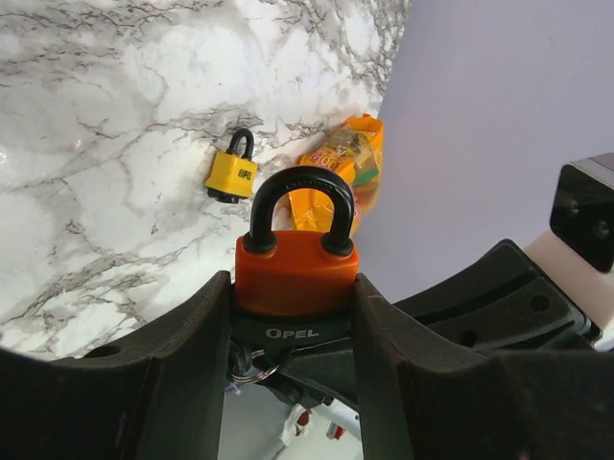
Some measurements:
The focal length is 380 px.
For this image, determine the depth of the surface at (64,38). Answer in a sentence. I'd say 0.211 m.
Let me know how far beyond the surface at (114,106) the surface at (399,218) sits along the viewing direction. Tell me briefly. Around 0.437 m, I think.
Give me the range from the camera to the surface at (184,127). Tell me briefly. About 0.306 m.
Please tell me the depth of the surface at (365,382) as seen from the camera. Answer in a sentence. The camera is 0.108 m from the surface at (365,382).
